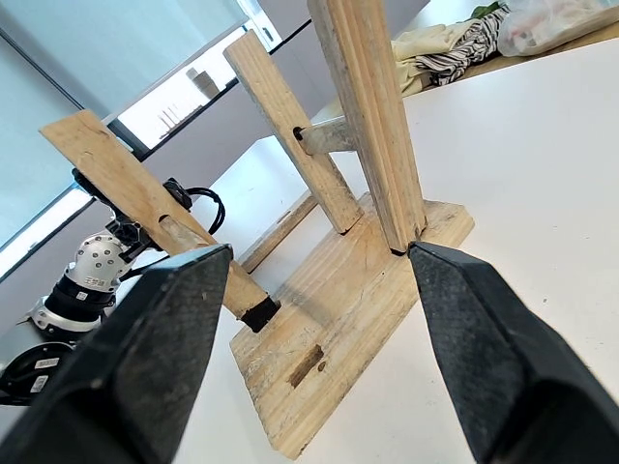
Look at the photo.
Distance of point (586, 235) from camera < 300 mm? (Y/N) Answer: Y
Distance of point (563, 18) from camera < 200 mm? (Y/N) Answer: N
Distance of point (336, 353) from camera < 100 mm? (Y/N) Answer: N
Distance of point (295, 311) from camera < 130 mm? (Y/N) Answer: N
